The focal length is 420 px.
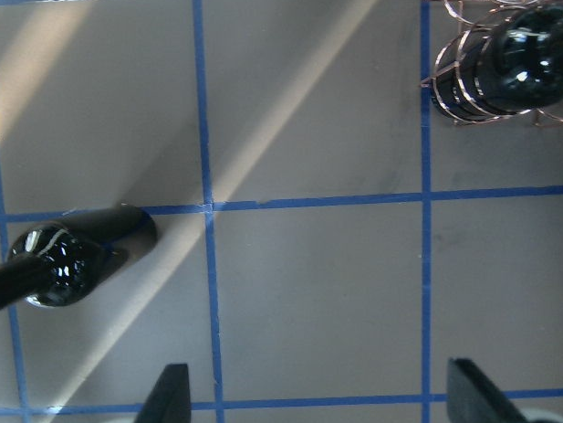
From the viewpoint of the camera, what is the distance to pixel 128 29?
1.499ft

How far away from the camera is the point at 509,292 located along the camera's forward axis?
474mm

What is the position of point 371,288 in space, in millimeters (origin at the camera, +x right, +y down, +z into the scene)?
(103, 87, 480)

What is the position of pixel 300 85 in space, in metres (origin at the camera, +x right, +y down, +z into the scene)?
(0.021, -0.137, 0.457)

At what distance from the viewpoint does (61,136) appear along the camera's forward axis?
47.4cm

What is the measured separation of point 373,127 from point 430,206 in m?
0.11

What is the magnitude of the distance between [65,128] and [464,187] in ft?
1.47

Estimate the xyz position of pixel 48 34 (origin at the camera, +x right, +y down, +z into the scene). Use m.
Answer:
(-0.254, -0.193, 0.461)

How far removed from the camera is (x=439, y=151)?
459mm

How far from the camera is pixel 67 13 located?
0.46m

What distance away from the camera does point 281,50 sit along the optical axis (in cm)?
45.3

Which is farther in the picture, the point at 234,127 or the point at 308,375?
the point at 308,375

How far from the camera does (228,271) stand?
0.48m

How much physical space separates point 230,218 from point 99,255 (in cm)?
16.5

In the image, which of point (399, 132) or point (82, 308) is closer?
point (399, 132)

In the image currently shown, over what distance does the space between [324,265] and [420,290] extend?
113mm

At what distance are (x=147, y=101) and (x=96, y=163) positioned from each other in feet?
0.30

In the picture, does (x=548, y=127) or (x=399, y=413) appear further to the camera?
(x=399, y=413)

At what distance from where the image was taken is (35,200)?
0.48m

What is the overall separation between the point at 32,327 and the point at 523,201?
1.912 feet

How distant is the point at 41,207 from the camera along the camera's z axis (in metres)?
0.48
